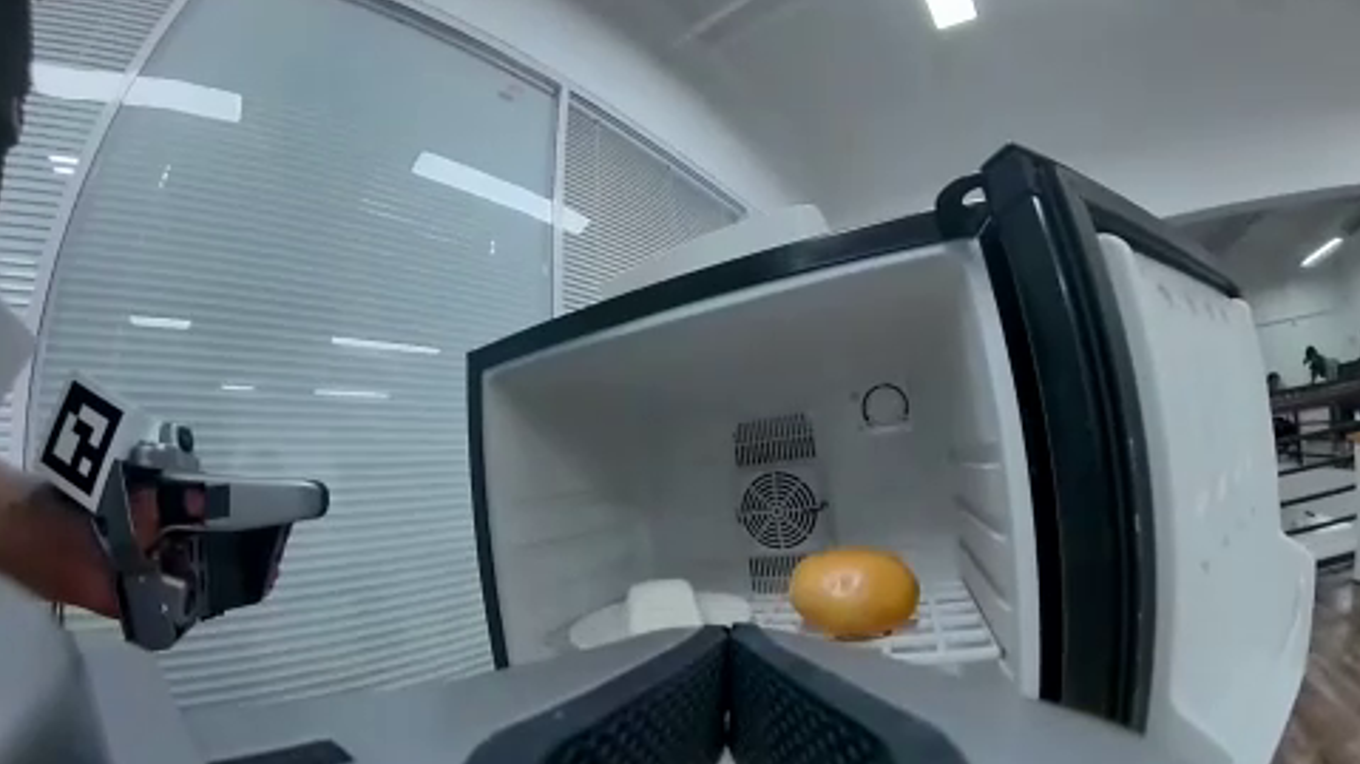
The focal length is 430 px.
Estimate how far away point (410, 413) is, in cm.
74.9
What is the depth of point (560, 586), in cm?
37.4
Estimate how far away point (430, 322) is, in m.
0.803
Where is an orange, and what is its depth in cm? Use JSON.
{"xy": [850, 592], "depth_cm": 27.6}
